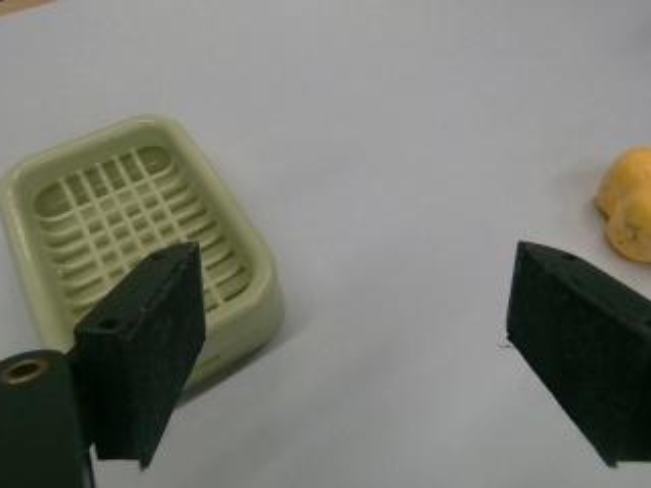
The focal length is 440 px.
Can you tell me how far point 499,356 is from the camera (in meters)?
0.18

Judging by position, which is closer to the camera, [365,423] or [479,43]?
[365,423]

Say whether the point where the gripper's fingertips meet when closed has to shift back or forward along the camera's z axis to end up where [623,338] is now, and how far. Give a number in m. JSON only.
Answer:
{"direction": "back", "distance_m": 0.044}

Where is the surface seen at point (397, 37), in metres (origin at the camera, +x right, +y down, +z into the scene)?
(0.050, -0.144, 0.310)

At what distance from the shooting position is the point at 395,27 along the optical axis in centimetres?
31.6

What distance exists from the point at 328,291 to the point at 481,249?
0.08 meters

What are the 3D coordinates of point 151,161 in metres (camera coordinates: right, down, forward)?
(-0.088, -0.042, 0.219)

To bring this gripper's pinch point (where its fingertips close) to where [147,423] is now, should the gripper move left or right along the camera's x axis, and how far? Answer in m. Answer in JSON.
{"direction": "left", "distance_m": 0.034}

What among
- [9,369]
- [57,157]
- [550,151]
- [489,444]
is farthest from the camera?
[550,151]

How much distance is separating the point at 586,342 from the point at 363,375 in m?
0.11

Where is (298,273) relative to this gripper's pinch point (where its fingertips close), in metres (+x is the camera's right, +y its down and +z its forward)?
(-0.018, 0.006, 0.086)

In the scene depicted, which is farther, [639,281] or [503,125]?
[503,125]

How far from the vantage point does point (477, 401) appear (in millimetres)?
170

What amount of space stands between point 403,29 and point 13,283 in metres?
0.29

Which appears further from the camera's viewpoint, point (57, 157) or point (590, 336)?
point (57, 157)

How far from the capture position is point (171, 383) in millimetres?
79

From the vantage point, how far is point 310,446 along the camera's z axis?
16.0cm

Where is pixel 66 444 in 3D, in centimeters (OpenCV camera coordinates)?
(-3.1, 2.4, 5.1)

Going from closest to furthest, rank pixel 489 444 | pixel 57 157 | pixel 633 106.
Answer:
pixel 489 444 → pixel 57 157 → pixel 633 106

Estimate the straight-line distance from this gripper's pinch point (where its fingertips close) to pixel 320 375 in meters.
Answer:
0.07

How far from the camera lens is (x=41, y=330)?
149 millimetres

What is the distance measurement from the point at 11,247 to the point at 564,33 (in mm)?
362

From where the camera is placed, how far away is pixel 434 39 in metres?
0.31

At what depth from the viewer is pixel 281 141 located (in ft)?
0.81

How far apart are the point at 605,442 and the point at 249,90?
254mm

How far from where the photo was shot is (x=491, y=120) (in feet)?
0.86

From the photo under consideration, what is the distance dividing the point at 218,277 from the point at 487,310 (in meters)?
0.12
